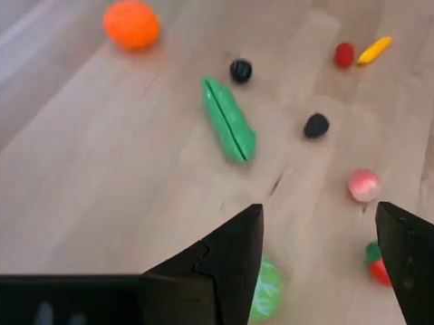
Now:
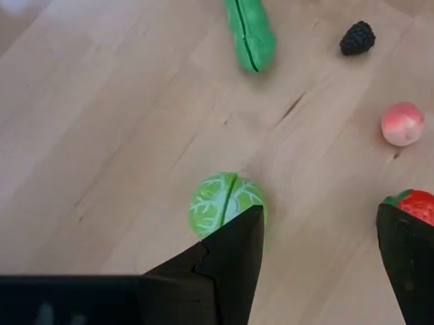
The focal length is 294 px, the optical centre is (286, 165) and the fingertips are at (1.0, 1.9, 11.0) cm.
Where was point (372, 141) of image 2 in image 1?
[345, 202]
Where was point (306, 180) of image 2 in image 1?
[302, 242]
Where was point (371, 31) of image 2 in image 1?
[326, 119]
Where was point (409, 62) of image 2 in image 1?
[356, 138]
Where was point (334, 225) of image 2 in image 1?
[333, 275]
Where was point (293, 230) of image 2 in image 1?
[300, 285]
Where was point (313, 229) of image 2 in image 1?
[316, 281]
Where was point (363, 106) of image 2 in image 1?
[330, 176]
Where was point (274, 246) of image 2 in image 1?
[288, 303]
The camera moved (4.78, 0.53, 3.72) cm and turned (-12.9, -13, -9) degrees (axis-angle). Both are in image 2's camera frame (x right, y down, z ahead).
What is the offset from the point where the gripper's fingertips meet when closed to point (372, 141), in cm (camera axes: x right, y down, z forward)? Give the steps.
Same point in image 1: (345, 202)
Lens distortion: small
With the camera's turn undone = (345, 202) rotated by (12.9, 13, 9) degrees = (417, 151)
Disparity in x = 417 - 372 = 45 px
Pixels from centre = 417 - 286 = 131 px
Depth = (focal length * move right - pixels from centre * move ahead) / disparity = (294 * 4.78 - 131 * 3.72) / 45 = (1405.32 - 487.32) / 45 = 918 / 45 = 20.4 cm
Right of the camera = (x - centre x) * depth / focal length = (372 - 286) * 20.4 / 294 = 6.0 cm
Down from the camera = (y - centre y) * depth / focal length = (141 - 165) * 20.4 / 294 = -1.7 cm
Offset = (right, down, depth) - fingertips = (6.0, -1.7, 20.4) - (1.0, 1.9, 11.0) = (5.0, -3.6, 9.4) cm
Would closing now pinch that exact spot? no
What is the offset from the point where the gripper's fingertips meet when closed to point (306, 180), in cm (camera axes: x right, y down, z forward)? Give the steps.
Same point in image 1: (302, 242)
Lens distortion: small
With the camera's turn undone = (302, 242) rotated by (12.9, 13, 9) degrees = (362, 182)
Disparity in x = 362 - 306 = 56 px
Pixels from centre = 362 - 286 = 76 px
Depth = (focal length * move right - pixels from centre * move ahead) / disparity = (294 * 4.78 - 76 * 3.72) / 56 = (1405.32 - 282.72) / 56 = 1122.6 / 56 = 20.0 cm
Right of the camera = (x - centre x) * depth / focal length = (306 - 286) * 20.0 / 294 = 1.4 cm
Down from the camera = (y - centre y) * depth / focal length = (180 - 165) * 20.0 / 294 = 1.0 cm
Offset = (right, down, depth) - fingertips = (1.4, 1.0, 20.0) - (1.0, 1.9, 11.0) = (0.4, -0.9, 9.0) cm
Would closing now pinch that exact spot? no
